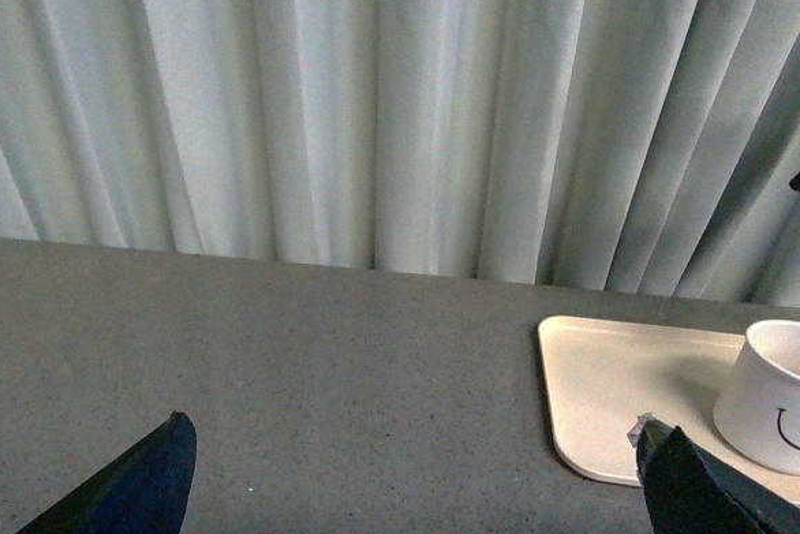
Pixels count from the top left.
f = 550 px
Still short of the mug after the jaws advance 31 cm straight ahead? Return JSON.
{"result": false}
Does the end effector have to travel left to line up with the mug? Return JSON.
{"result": false}
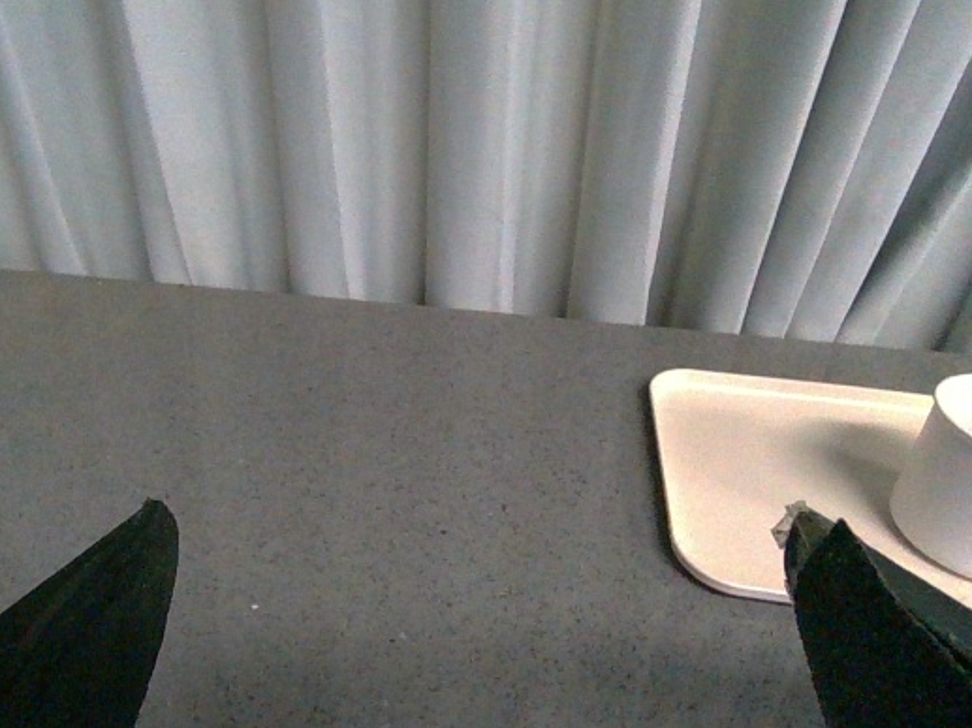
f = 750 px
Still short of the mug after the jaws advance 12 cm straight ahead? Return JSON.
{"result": true}
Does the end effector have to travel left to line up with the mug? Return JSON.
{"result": false}
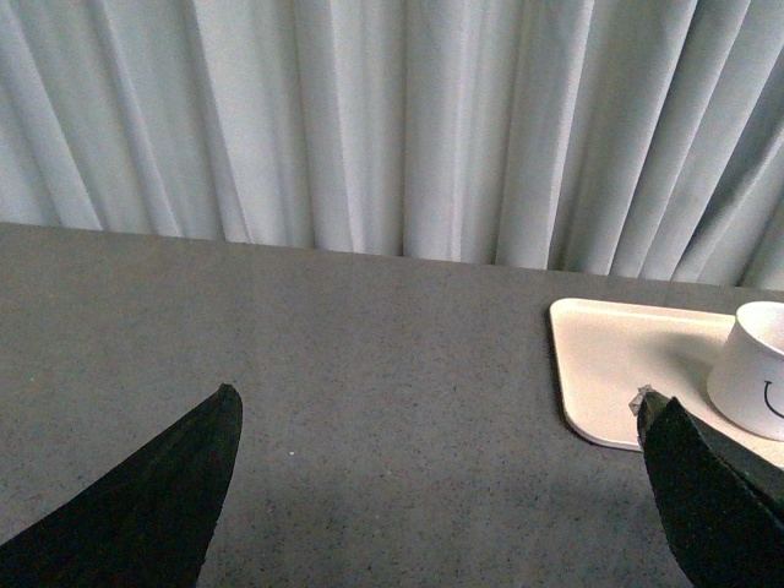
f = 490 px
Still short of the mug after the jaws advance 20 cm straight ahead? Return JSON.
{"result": true}
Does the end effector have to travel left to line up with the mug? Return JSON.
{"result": false}
